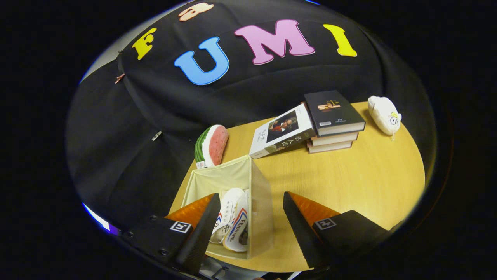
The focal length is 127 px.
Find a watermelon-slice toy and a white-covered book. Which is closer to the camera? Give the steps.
Watermelon-slice toy: at (212, 145), depth ≈ 58.9 cm
White-covered book: at (281, 130), depth ≈ 47.8 cm
Comparison: 47.8 < 58.9
Answer: white-covered book
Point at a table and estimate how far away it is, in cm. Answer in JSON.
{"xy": [349, 186], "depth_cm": 28.2}
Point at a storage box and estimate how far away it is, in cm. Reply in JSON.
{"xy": [260, 194], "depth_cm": 28.9}
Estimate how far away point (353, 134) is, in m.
0.328
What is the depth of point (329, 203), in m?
0.283
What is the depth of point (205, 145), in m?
0.573
